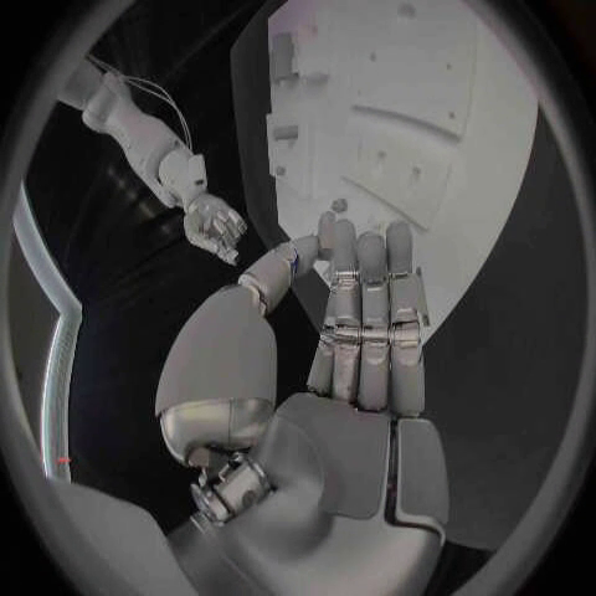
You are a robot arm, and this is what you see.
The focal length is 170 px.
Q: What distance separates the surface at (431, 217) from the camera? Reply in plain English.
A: 11.0cm, roughly.
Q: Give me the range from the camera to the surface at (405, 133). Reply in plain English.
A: Approximately 9.9cm.
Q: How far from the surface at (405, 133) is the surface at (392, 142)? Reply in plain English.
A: It's about 1.4cm.
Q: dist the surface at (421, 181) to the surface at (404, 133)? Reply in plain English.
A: Close to 3.6cm.
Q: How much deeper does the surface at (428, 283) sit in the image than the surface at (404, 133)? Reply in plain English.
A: The gap is 3.4cm.
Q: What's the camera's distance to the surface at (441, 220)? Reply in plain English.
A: Depth: 10.4cm.
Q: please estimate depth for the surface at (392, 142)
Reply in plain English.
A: 11.1cm or so.
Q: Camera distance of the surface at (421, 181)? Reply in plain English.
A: Approximately 10.5cm.
